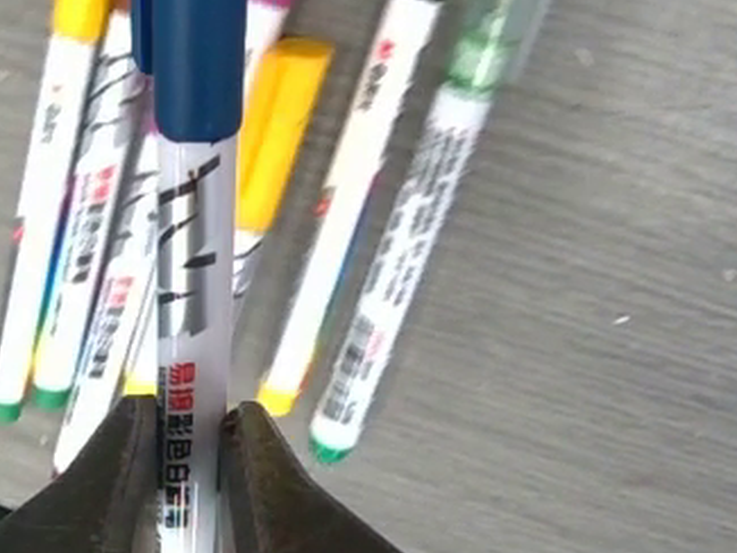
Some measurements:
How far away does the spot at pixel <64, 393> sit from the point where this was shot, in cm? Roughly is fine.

23

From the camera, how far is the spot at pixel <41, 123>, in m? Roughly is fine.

0.21

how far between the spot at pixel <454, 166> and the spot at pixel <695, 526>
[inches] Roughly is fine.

4

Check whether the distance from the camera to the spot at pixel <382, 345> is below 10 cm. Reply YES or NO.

NO

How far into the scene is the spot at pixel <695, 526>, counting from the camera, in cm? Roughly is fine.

25

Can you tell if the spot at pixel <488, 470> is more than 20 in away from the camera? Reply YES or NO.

NO

